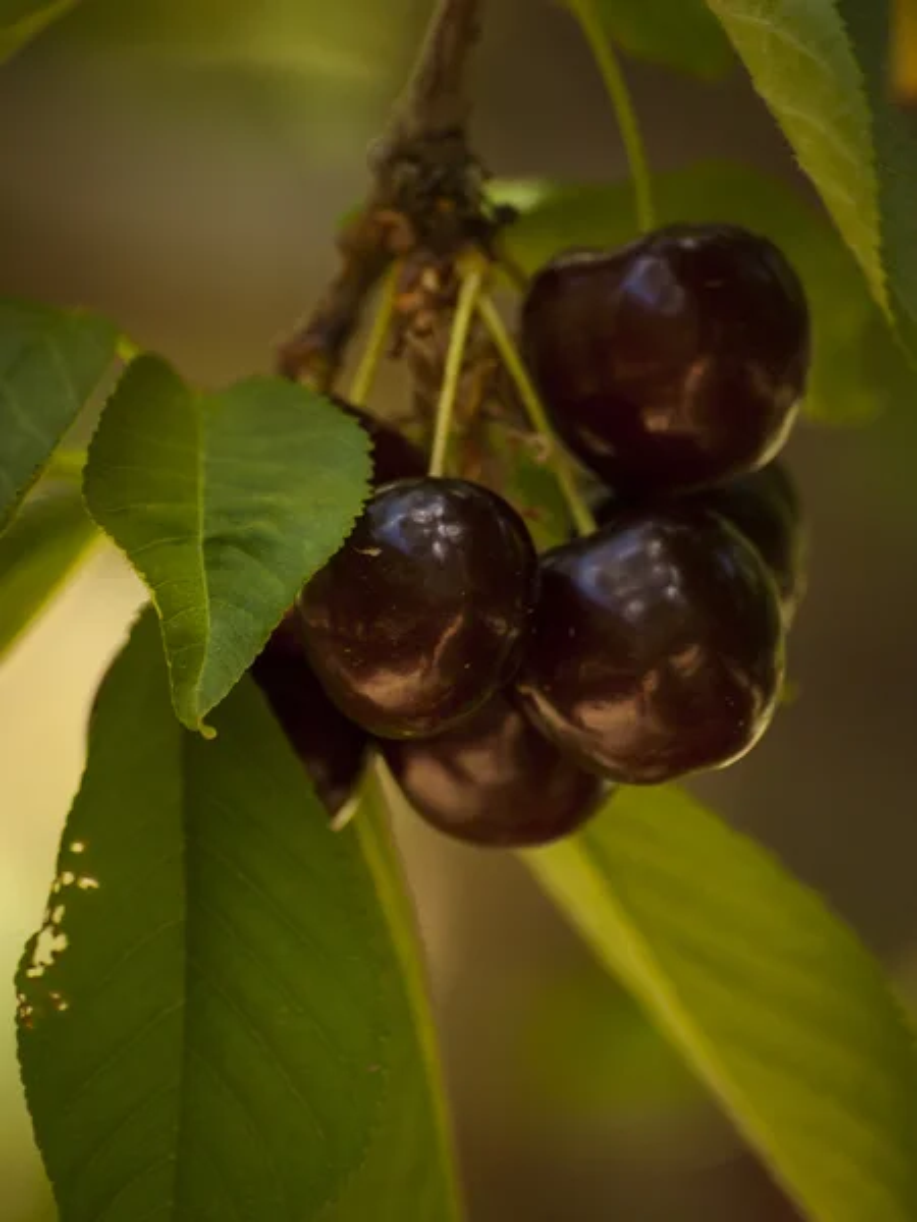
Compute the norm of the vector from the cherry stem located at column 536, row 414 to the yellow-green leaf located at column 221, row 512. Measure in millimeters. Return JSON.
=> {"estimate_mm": 44}
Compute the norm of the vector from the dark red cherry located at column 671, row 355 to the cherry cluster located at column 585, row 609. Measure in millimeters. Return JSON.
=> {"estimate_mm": 25}
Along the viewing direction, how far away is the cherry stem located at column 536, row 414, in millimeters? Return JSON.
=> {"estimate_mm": 188}
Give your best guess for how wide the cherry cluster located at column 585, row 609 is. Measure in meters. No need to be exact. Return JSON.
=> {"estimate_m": 0.04}
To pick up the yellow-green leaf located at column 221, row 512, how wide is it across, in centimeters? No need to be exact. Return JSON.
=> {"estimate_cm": 3}
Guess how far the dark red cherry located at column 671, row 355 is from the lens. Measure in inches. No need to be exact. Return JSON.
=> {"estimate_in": 7}
